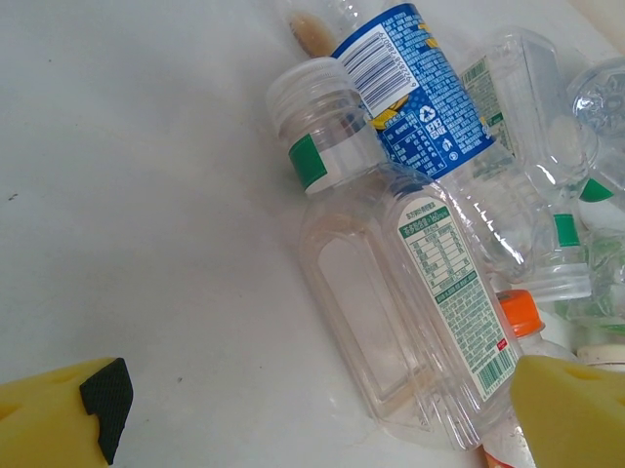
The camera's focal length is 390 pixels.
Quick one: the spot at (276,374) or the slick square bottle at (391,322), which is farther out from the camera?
the spot at (276,374)
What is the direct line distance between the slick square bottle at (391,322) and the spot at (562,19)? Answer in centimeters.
approximately 43.3 cm
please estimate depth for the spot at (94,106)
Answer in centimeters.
approximately 15.5 cm
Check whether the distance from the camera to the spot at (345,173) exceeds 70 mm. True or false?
true
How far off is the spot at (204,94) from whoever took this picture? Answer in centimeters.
approximately 18.0 cm
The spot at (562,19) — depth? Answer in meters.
approximately 0.399 m
